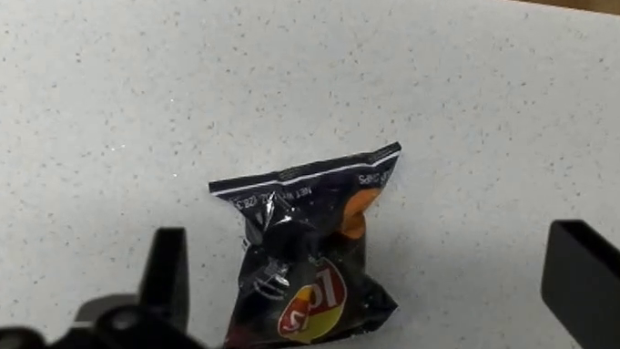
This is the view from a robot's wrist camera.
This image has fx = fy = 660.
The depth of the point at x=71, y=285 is 46.3 cm.
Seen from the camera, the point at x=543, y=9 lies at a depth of 48.2 cm.
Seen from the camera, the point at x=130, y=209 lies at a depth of 45.9 cm.
